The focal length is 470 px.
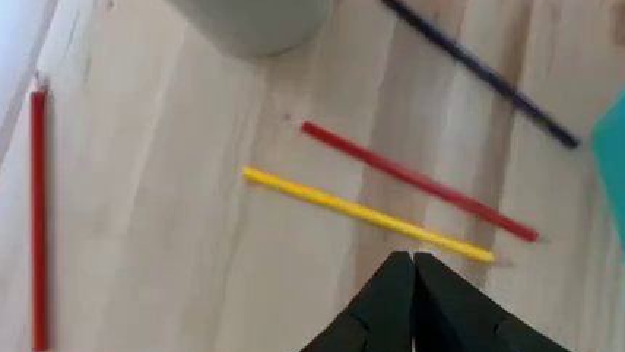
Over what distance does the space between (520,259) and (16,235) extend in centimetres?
31.1

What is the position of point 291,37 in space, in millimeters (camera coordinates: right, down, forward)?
(-12, -86, 300)

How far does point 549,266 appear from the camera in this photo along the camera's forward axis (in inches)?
10.70

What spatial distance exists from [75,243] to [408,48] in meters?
0.242

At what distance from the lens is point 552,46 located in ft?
0.976

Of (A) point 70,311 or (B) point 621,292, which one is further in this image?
(A) point 70,311

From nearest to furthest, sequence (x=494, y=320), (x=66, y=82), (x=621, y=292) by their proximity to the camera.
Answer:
(x=494, y=320) < (x=621, y=292) < (x=66, y=82)

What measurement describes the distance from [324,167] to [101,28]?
17.6 centimetres

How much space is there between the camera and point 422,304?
85mm

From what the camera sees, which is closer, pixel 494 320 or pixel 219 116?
pixel 494 320

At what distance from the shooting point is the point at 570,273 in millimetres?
269

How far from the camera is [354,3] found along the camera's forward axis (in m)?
0.319

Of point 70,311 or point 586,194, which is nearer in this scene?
point 586,194

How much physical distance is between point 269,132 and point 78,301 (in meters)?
0.154

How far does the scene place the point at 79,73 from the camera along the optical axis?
0.330 meters

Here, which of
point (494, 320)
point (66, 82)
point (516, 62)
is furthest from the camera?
point (66, 82)

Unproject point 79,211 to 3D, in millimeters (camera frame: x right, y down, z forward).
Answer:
(-143, 22, 313)

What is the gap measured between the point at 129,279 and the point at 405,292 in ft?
0.847

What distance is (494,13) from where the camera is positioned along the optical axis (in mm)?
306

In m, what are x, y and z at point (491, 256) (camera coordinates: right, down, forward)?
(0.109, 0.049, 0.275)

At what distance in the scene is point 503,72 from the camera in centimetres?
29.8

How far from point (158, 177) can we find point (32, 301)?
10.4 centimetres

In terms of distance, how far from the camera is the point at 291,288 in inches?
11.37
